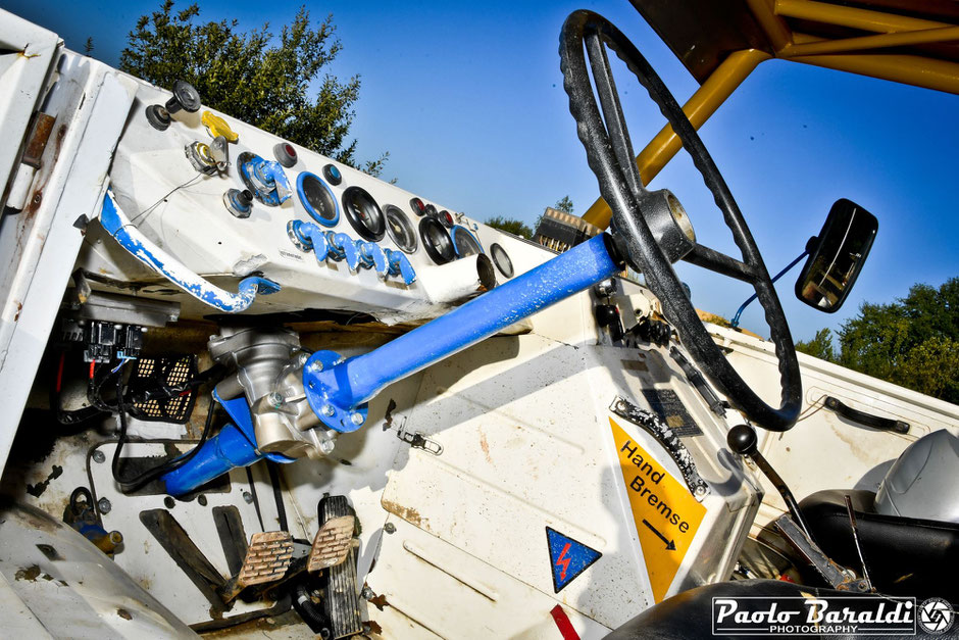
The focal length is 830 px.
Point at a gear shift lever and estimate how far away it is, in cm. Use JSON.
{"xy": [750, 450], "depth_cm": 140.8}
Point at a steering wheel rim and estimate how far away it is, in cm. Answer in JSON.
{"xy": [639, 231], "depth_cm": 84.8}
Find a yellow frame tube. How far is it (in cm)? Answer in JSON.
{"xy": [697, 118], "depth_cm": 218.2}
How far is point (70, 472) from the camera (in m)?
1.32
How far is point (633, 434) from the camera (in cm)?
130.4
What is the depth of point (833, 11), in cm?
182.5
